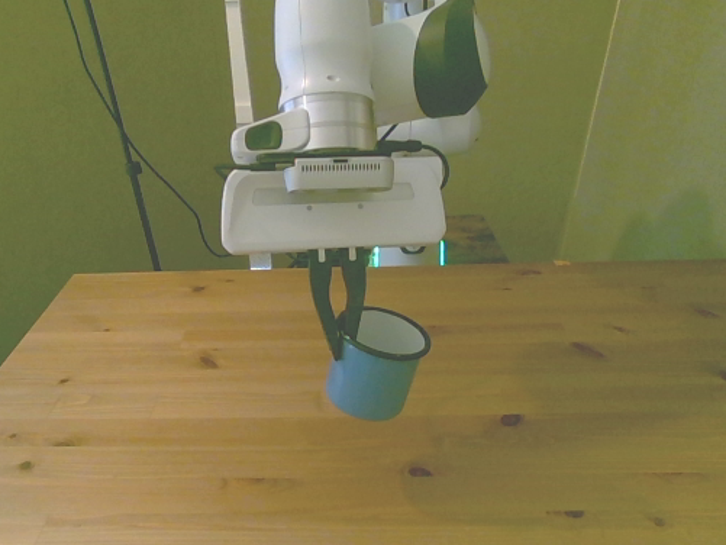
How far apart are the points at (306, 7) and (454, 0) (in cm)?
15.5
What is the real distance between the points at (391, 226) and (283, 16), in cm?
20.0
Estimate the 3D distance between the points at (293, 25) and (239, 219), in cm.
16.7
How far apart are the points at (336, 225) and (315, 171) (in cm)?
4.9
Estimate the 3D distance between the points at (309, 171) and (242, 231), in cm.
7.7
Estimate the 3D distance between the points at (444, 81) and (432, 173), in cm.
8.3
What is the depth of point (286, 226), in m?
0.497
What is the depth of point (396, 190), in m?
0.510
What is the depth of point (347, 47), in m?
0.476
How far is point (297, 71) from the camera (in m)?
0.483
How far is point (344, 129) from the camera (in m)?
0.475
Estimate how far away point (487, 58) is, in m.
0.525
